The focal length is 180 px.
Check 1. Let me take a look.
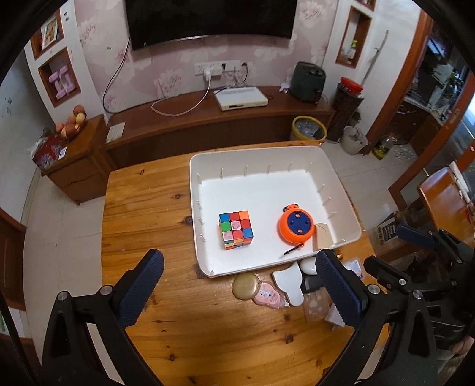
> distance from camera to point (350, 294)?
6 cm
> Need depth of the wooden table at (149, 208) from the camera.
39 cm
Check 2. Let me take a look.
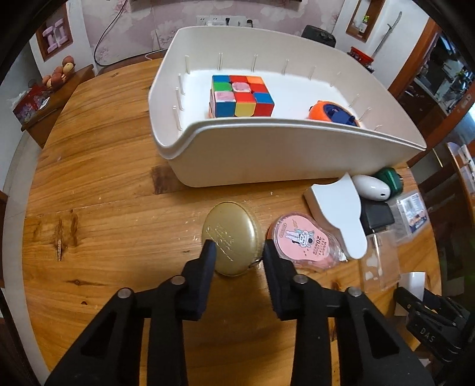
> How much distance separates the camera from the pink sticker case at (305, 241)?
14 cm
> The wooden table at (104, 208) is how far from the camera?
14 cm
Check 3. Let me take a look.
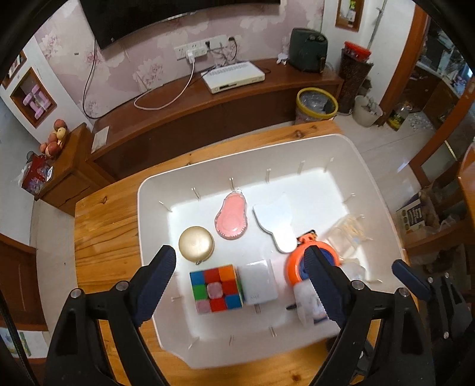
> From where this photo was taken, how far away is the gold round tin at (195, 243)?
25 cm
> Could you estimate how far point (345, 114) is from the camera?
122 cm
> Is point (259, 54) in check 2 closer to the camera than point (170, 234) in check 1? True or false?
True
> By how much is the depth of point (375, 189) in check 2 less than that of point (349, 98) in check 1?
91 cm
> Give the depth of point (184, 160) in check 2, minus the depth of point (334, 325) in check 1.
-16 cm
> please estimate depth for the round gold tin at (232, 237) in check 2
11 cm
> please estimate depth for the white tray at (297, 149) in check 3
24 cm
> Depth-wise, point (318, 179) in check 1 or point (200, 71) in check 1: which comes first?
Point (318, 179) in check 1
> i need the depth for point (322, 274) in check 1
10 cm
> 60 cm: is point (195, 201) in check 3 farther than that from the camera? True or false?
False
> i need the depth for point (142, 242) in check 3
19 cm
